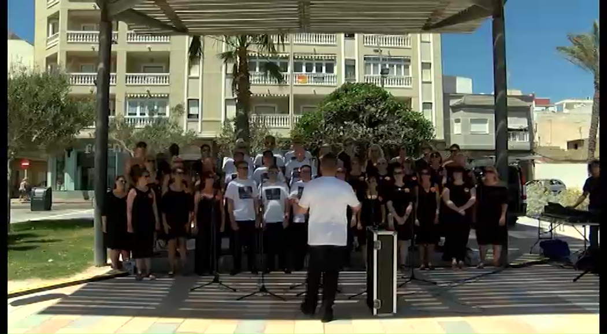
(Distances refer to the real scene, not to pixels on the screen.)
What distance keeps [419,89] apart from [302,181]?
1400 inches

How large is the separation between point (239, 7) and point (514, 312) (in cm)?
658

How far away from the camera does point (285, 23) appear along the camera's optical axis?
1149 centimetres

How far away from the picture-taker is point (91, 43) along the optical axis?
3991 centimetres

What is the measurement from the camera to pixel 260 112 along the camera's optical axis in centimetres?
4128

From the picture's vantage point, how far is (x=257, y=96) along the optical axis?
41.1 metres

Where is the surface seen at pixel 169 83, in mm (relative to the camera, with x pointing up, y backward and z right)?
(5731, -40469, -9221)

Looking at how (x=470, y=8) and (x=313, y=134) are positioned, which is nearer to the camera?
(x=470, y=8)

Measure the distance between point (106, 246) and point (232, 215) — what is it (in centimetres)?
244

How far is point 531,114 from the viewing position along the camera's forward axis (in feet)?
150

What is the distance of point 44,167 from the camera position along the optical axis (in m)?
43.0

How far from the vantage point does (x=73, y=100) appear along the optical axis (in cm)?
1792

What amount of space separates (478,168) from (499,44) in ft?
17.4

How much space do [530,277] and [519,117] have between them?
38.8 meters

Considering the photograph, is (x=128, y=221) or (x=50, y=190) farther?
(x=50, y=190)

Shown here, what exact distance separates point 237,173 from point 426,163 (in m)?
3.05

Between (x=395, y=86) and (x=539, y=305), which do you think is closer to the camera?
(x=539, y=305)

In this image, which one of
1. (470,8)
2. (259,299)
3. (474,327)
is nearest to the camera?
(474,327)

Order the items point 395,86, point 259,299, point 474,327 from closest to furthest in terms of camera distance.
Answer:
point 474,327 < point 259,299 < point 395,86

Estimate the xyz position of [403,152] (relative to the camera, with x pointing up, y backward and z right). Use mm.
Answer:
(247, -9867, 1668)

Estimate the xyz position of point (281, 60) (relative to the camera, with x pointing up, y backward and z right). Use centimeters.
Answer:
(734, -4084, -154)

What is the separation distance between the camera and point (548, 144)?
55.7 meters

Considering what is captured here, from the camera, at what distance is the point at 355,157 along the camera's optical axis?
934 centimetres
